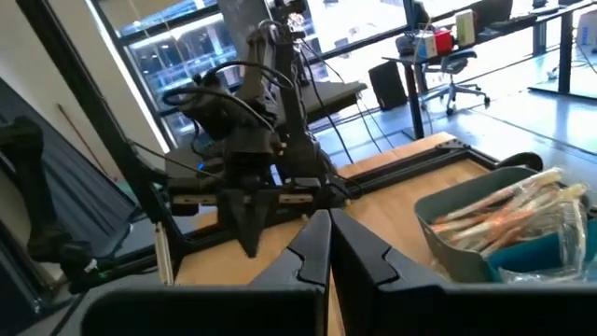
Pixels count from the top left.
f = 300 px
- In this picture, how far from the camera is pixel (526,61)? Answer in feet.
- 12 feet
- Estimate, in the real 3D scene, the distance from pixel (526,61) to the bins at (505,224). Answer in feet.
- 14 feet
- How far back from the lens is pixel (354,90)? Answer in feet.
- 4 feet
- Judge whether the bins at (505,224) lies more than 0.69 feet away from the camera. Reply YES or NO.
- YES
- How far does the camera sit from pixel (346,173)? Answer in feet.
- 3 feet
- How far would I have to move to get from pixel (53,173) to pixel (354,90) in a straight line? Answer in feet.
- 9 feet
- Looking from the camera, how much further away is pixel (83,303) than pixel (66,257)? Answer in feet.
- 5 feet
